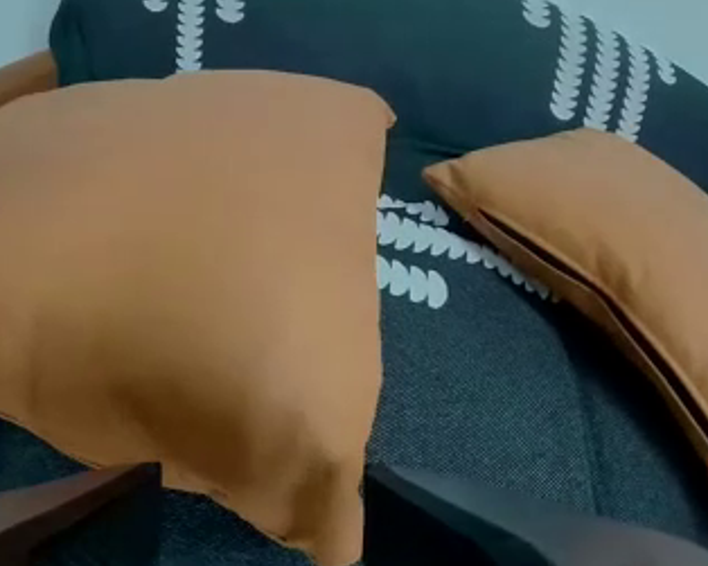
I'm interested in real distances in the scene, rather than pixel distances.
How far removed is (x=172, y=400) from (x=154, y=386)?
10 mm

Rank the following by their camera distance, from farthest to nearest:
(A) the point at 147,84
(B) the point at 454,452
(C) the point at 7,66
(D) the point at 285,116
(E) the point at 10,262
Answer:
(C) the point at 7,66 → (A) the point at 147,84 → (D) the point at 285,116 → (B) the point at 454,452 → (E) the point at 10,262

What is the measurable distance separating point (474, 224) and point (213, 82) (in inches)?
10.86

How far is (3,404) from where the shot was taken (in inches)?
4.37

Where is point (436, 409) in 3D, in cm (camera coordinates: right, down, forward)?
(5.9, 8.5, 22.9)

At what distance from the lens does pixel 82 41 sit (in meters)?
0.402

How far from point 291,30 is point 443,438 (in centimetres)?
54.0

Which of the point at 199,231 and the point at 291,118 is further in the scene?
the point at 291,118

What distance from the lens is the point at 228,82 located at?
26.9cm

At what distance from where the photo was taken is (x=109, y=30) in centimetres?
40.6

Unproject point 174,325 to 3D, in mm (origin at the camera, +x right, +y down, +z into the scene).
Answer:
(-77, 18, 132)

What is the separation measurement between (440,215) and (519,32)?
0.332 m

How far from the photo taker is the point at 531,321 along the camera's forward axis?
303 mm

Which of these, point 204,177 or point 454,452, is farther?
point 454,452

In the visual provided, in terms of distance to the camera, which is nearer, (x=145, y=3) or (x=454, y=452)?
(x=454, y=452)

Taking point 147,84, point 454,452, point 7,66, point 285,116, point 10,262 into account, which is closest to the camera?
point 10,262

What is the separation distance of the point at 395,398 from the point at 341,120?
21.4 cm

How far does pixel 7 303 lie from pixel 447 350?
0.292 metres

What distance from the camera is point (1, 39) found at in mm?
418

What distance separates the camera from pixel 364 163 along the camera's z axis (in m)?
0.249

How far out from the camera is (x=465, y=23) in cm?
43.8

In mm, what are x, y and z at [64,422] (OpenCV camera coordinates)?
(-134, 67, 116)

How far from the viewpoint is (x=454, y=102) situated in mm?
487
